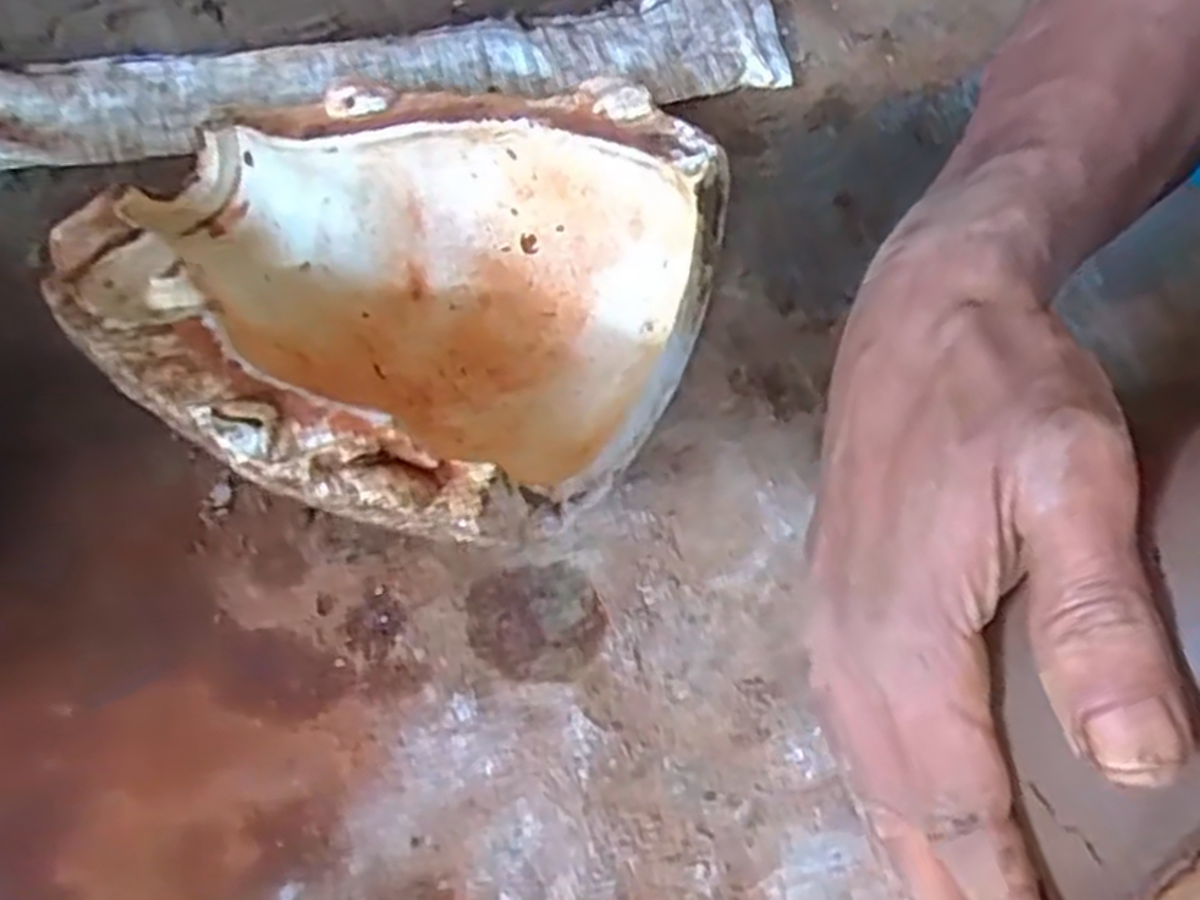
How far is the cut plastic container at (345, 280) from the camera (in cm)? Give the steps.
Edges: (42, 285), (716, 259)
Physical size: about 24.9 cm
Apparent size = sqrt((716 - 42)^2 + (285 - 259)^2) = 675 px
Focal length: about 990 px
Depth = focal length * physical size / apparent size = 990 * 24.9 / 675 = 36.5 cm
